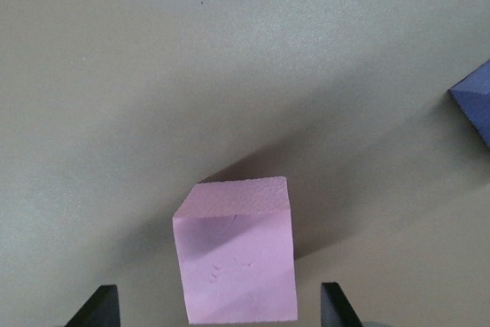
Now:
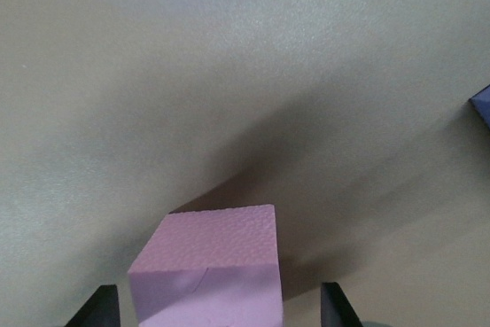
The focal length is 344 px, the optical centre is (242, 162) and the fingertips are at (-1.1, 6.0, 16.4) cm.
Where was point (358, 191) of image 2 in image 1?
[356, 166]
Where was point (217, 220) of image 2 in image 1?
[239, 186]
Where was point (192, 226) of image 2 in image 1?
[219, 191]
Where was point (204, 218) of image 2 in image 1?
[228, 186]
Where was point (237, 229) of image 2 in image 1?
[256, 192]
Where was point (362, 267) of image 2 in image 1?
[359, 231]
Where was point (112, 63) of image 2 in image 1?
[155, 58]
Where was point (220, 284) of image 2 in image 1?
[245, 229]
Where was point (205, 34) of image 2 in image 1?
[232, 33]
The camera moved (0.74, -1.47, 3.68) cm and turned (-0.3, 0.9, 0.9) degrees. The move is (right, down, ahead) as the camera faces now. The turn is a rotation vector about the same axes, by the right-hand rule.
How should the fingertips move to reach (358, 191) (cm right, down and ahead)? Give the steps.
Match in image 1: (356, 166)
Lens distortion: small
Corrected for the turn = (356, 166) rotated by (0.3, -0.9, -0.9) degrees = (350, 162)
Disparity in y = 162 - 191 = -29 px
Pixels from centre = 162 - 162 = 0 px
Depth = (focal length × move down - pixels from centre × move ahead) / disparity = (344 × (-1.47) - 0 × 3.68) / (-29) = (-505.68 - 0) / (-29) = -505.68 / (-29) = 17.4 cm
Right of the camera = (x - centre x) × depth / focal length = (358 - 242) × 17.4 / 344 = 5.9 cm
Down from the camera = (y - centre y) × depth / focal length = (191 - 162) × 17.4 / 344 = 1.5 cm
From the fingertips = (right, down, depth) - fingertips = (5.9, 1.5, 17.4) - (-1.1, 6.0, 16.4) = (7.0, -4.5, 1.0) cm
Would the fingertips close on that exact spot? no
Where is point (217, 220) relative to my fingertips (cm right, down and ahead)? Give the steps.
Match in image 1: (239, 186)
Lens distortion: small
Corrected for the turn = (239, 186) rotated by (0.3, -0.9, -0.9) degrees = (234, 184)
Disparity in y = 184 - 220 = -36 px
Pixels from centre = 184 - 162 = 22 px
Depth = (focal length × move down - pixels from centre × move ahead) / disparity = (344 × (-1.47) - 22 × 3.68) / (-36) = (-505.68 - 80.96) / (-36) = -586.64 / (-36) = 16.3 cm
Right of the camera = (x - centre x) × depth / focal length = (217 - 242) × 16.3 / 344 = -1.2 cm
Down from the camera = (y - centre y) × depth / focal length = (220 - 162) × 16.3 / 344 = 2.7 cm
From the fingertips = (right, down, depth) - fingertips = (-1.2, 2.7, 16.3) - (-1.1, 6.0, 16.4) = (-0.1, -3.3, -0.1) cm
Would the fingertips close on that exact spot? no
